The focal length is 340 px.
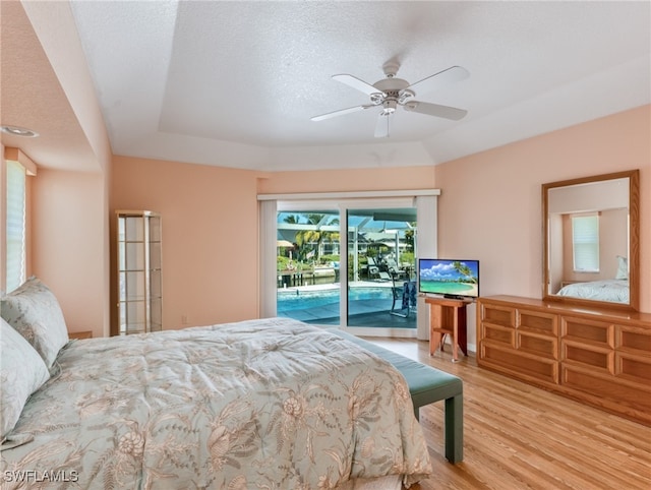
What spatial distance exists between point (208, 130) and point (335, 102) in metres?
1.75

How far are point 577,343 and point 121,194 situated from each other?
5.20 m

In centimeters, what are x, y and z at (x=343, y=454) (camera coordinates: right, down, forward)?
(8, 100, 162)

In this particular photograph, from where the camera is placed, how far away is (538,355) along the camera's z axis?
10.8 ft

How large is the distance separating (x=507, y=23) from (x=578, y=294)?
8.62 ft

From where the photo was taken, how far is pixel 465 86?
3109mm

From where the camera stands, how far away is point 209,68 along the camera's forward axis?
2740mm

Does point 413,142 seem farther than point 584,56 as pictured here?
Yes

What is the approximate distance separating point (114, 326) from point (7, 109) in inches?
113

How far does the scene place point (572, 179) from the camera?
345 cm

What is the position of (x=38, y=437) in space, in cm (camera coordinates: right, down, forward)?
(-99, 67, 118)

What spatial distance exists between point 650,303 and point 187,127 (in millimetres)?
4965

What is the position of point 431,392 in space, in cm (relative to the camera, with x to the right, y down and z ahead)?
(63, 88, 203)

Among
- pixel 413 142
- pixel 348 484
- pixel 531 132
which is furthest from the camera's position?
pixel 413 142

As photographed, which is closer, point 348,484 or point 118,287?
point 348,484

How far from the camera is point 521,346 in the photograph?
11.3ft

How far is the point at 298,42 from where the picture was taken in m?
2.39

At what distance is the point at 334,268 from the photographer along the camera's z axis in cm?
543

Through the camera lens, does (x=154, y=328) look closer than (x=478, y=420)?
No

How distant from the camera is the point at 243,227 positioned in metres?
5.07

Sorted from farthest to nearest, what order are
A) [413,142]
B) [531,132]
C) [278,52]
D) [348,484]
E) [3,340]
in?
[413,142]
[531,132]
[278,52]
[348,484]
[3,340]

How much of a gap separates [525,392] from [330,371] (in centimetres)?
240

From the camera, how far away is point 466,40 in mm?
2400
